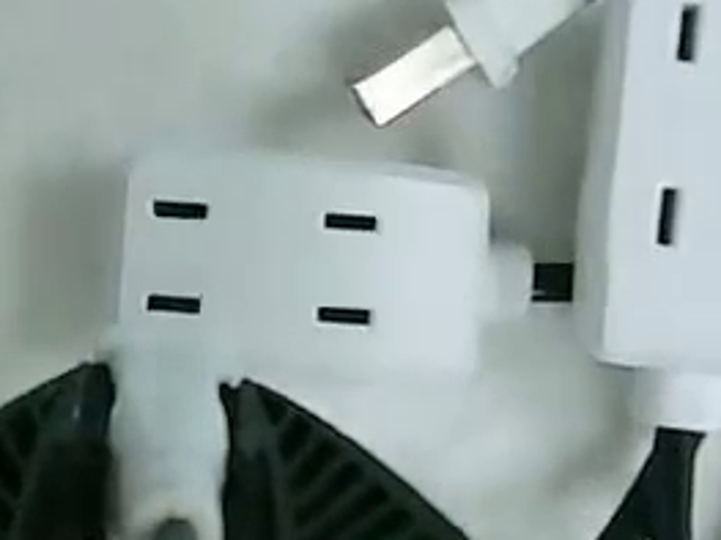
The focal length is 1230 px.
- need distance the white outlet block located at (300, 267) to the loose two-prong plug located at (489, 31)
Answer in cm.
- 3.8 cm
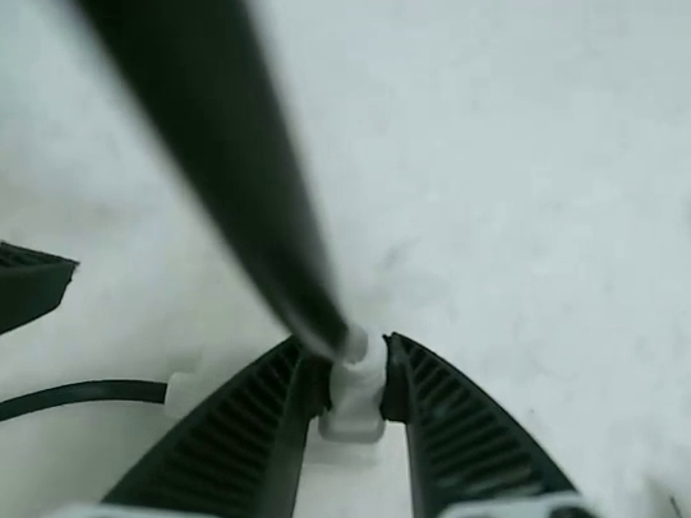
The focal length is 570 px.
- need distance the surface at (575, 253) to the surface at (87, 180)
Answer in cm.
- 14.0 cm
